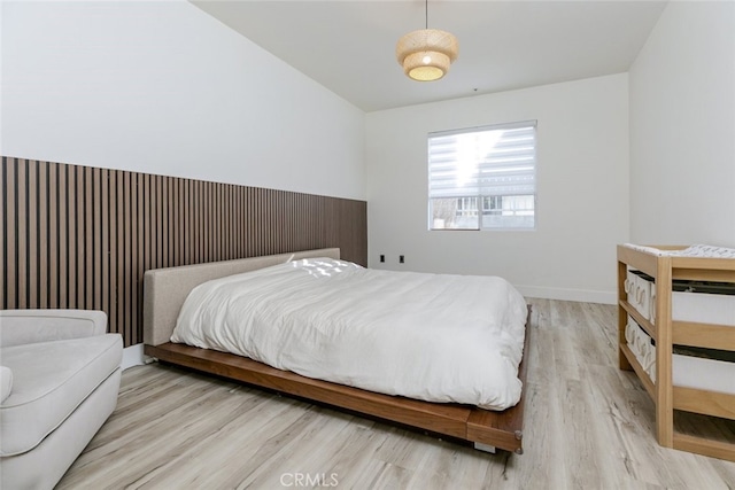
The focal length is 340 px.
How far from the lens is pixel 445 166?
16.9 feet

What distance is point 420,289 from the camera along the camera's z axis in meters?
2.57

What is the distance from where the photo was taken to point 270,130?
11.9 feet

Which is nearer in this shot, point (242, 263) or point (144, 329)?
point (144, 329)

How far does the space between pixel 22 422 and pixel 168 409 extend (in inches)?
33.4

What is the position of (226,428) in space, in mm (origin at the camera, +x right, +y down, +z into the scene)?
(-704, 919, 1693)

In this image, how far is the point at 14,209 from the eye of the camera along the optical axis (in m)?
1.84

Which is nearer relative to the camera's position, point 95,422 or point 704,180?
point 95,422

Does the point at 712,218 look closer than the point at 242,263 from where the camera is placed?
Yes

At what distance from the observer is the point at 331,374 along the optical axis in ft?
5.80

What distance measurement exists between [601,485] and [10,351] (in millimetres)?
2463

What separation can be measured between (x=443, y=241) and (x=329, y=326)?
363cm

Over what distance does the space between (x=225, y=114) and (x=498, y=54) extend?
2871mm

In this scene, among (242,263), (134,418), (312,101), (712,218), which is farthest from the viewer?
(312,101)

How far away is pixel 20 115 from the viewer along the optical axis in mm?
1862

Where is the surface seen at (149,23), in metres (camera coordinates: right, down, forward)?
(-1.58, -1.61, 2.46)

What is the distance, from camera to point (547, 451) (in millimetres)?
1505

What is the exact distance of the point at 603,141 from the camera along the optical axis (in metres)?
4.21

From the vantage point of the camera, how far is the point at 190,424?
5.68 feet

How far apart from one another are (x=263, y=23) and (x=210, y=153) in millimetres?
1284

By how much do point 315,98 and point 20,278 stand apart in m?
3.46

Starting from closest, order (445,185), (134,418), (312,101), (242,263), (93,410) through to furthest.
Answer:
(93,410), (134,418), (242,263), (312,101), (445,185)

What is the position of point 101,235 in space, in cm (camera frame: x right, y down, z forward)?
(-174, -6, 221)
